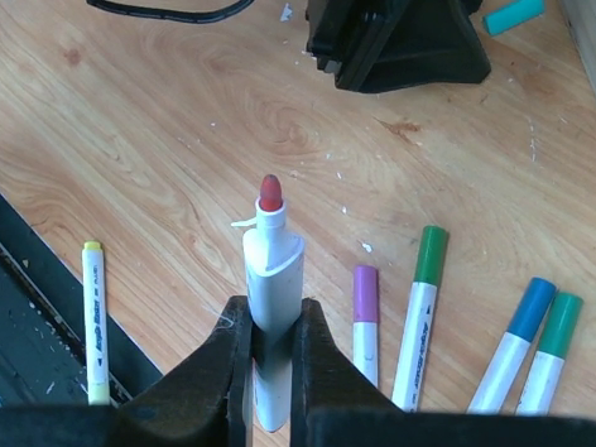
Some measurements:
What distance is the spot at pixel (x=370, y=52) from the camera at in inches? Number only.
9.8
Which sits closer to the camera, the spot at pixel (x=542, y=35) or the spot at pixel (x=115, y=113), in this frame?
spot at pixel (x=542, y=35)
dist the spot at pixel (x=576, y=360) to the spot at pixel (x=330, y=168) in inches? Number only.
6.4
